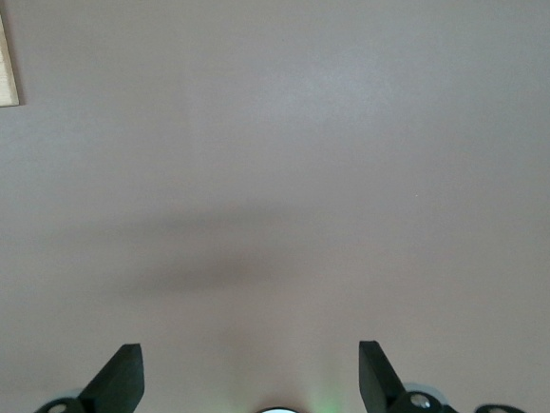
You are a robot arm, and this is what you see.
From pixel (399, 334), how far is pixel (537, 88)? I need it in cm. Around 47.2 centimetres
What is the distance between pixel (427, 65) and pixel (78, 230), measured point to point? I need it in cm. Around 65.1 centimetres
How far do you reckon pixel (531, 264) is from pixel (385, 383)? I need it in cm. Around 67.2 centimetres
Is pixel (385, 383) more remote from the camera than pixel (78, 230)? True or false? False
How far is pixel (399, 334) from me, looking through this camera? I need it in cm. Around 66.9 centimetres
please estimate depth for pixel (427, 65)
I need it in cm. Around 58.4 centimetres
